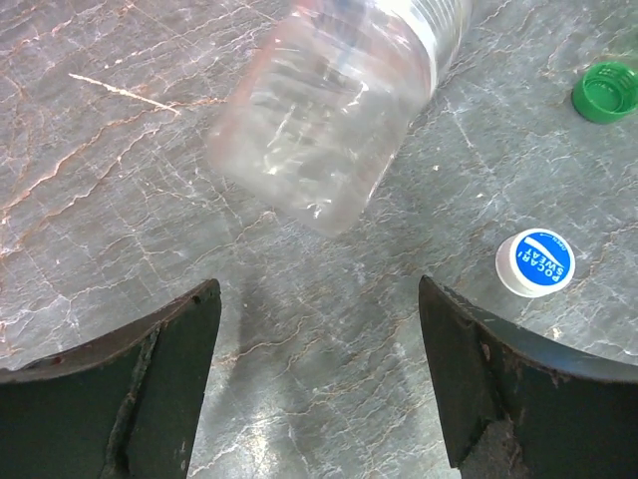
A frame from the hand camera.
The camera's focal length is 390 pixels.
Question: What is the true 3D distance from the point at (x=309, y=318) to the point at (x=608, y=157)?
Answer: Somewhere around 17.5 centimetres.

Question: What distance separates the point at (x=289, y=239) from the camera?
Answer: That's 19.1 centimetres.

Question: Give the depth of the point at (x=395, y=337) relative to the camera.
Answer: Somewhere near 17.9 centimetres.

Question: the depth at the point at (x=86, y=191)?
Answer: That's 19.7 centimetres.

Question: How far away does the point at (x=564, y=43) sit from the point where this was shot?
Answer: The depth is 21.9 centimetres.

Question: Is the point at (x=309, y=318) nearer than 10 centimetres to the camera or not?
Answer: No

